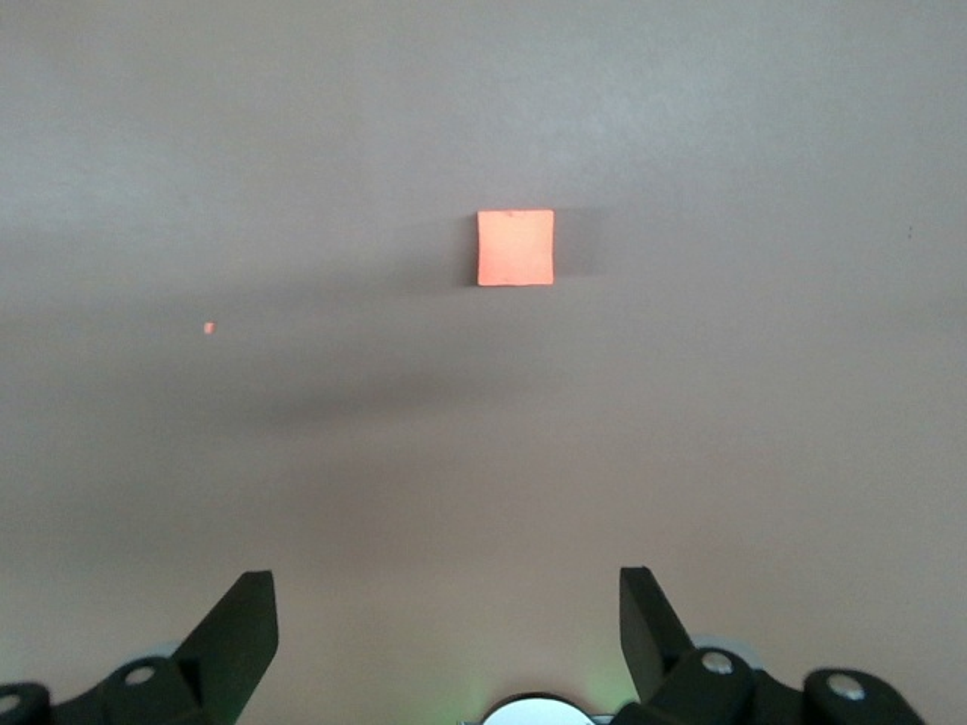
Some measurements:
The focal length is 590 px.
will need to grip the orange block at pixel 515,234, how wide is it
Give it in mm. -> Maybe 60 mm.
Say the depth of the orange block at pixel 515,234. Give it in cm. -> That's 48.6 cm.
